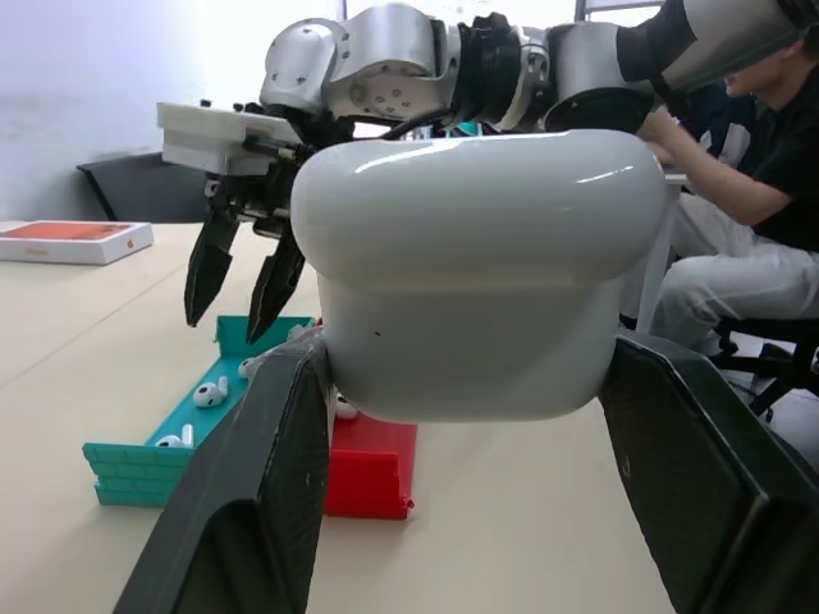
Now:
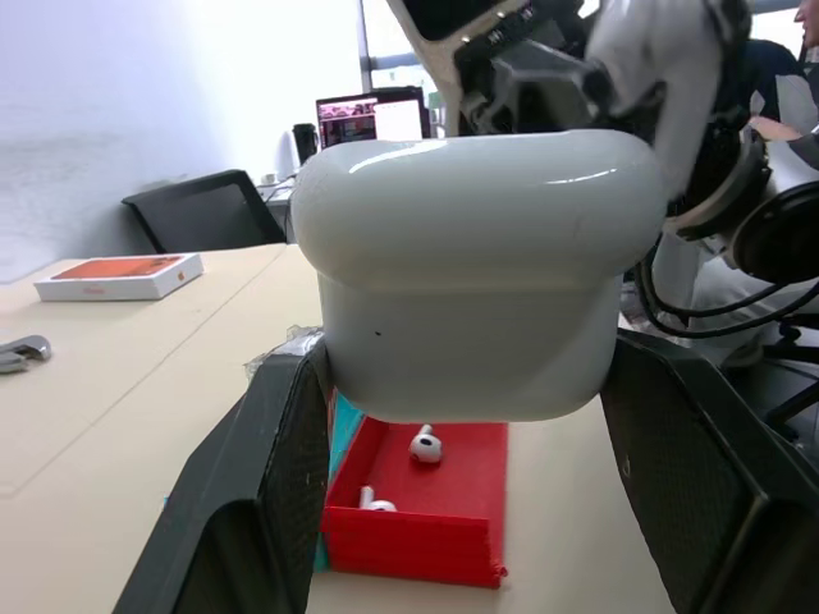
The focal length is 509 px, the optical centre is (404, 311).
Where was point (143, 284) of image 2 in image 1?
[90, 249]
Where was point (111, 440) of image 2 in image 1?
[35, 392]
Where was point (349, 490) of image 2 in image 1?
hidden
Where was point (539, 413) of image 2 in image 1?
on the gripper
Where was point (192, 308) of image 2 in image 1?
[137, 275]
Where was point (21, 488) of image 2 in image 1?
out of view
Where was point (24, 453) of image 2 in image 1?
out of view
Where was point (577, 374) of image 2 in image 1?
on the gripper
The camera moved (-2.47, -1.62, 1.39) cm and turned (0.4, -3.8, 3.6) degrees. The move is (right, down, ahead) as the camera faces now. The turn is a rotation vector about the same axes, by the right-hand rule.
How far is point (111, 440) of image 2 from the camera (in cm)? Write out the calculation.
Same point in image 1: (35, 392)
Lens distortion: small
Without the rotation = (35, 392) rotated by (-0.4, 3.8, -3.6) degrees = (89, 413)
Disparity in y = 413 - 440 = -27 px
Pixels from centre = 413 - 311 = 102 px
Depth = (focal length × move down - pixels from centre × move ahead) / disparity = (509 × (-1.62) - 102 × 1.39) / (-27) = (-824.58 - 141.78) / (-27) = -966.36 / (-27) = 35.8 cm
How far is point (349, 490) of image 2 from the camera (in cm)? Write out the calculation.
Same point in image 1: hidden, so can't triangulate
Estimated depth ≈ 26.1 cm
